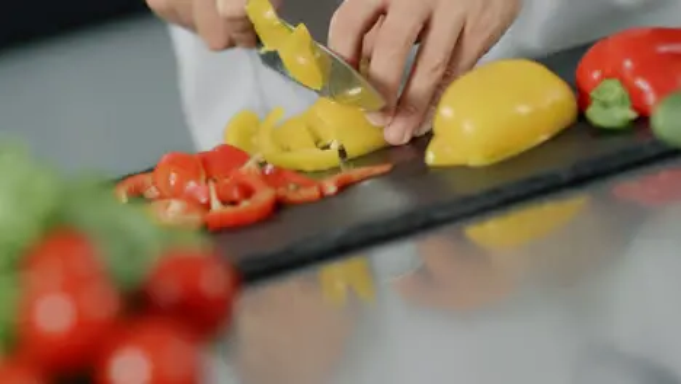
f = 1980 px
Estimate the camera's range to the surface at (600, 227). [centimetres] 100.5 centimetres
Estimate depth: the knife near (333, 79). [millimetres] 1176 millimetres
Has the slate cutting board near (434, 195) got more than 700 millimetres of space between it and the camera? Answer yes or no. yes
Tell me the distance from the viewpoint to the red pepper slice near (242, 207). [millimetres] 1109 millimetres
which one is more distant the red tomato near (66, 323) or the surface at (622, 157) the surface at (622, 157)
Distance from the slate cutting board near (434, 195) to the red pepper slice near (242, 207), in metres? 0.108 metres
